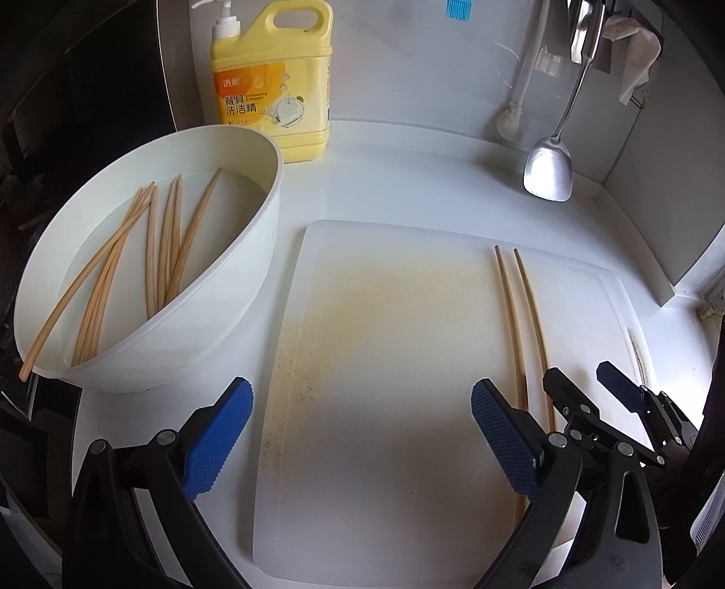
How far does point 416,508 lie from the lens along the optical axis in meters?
0.12

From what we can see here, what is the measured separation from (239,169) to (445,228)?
22.7 cm

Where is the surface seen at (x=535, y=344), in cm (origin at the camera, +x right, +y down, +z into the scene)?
(13.5, 3.1, 18.6)

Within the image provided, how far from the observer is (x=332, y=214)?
10.26 inches

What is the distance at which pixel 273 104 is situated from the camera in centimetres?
23.9

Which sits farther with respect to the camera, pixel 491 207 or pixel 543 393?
pixel 491 207

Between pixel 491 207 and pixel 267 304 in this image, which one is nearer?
pixel 267 304

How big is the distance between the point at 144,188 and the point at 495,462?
436mm

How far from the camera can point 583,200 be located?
0.38 meters

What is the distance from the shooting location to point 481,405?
3.92 inches

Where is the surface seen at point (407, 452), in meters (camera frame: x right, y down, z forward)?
(0.025, 0.085, 0.141)

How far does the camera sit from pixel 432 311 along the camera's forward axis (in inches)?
7.69

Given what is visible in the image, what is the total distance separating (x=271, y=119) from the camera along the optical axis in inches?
10.04

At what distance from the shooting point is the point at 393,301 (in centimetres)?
19.7

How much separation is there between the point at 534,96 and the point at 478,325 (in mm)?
375

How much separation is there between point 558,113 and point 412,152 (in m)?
0.27
